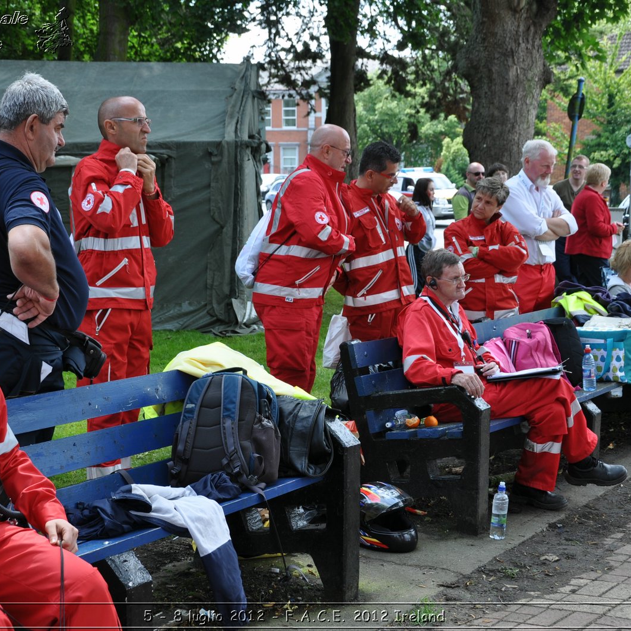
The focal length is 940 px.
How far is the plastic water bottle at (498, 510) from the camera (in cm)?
502.3
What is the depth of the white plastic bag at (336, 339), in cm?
650.8
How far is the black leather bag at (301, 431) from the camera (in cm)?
414.5
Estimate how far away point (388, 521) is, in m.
4.801
